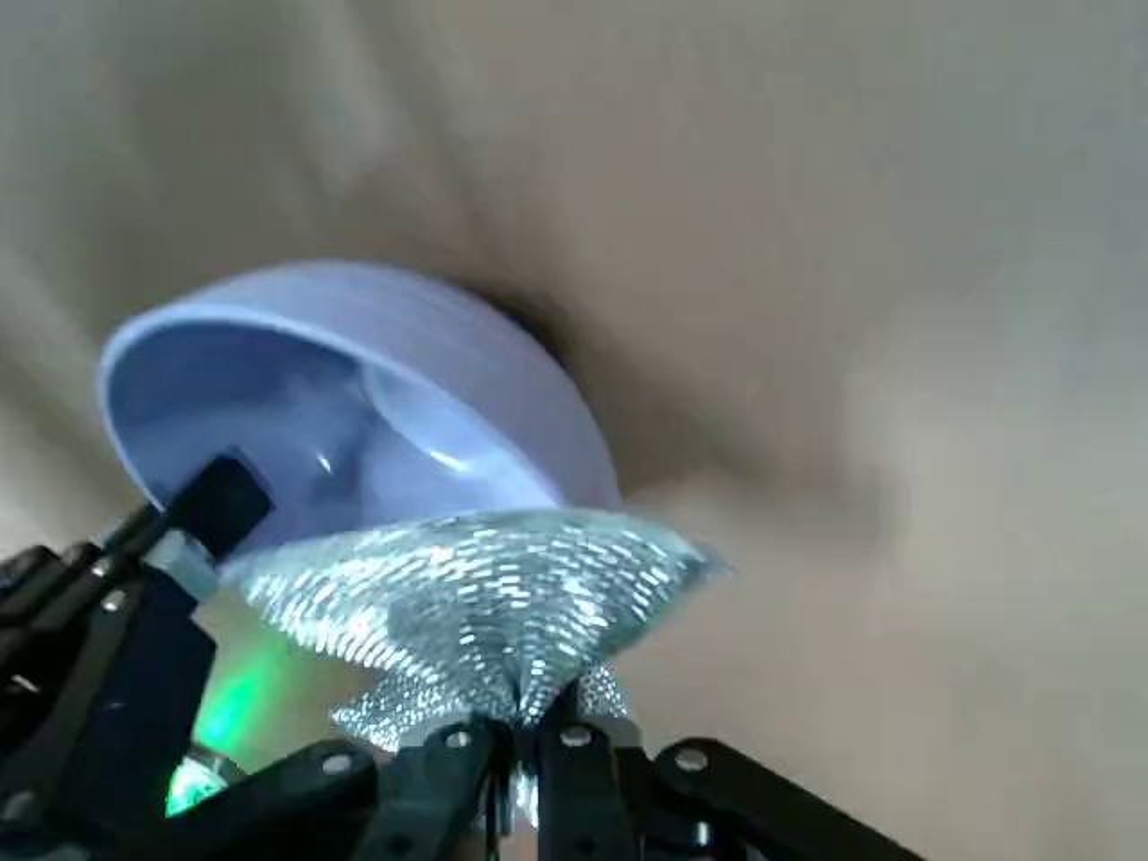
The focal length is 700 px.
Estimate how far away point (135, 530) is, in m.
0.19
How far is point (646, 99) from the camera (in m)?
0.13
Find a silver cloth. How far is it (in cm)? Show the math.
Pixel: (476, 610)
Edge pixels: (462, 515), (492, 717)
Size in pixels = √((492 - 462)² + (717 - 515)²) = 204 px
Physical size ≈ 3.5 cm
Depth = focal length · physical size / size in pixels = 700 · 3.5 / 204 = 12.0 cm
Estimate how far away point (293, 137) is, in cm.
16.7
